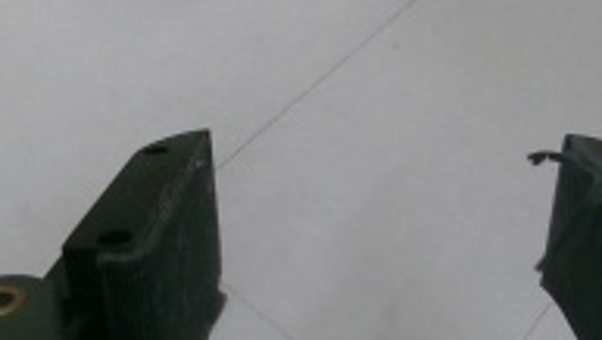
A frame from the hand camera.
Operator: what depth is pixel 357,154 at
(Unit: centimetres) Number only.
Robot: 19.2
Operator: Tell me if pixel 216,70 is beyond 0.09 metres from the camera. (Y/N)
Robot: Y
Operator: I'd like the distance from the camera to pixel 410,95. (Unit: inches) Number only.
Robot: 8.0
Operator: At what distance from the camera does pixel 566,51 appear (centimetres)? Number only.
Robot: 21.1
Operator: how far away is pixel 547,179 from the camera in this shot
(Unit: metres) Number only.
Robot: 0.184
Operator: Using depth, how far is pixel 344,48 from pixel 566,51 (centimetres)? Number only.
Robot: 6.9
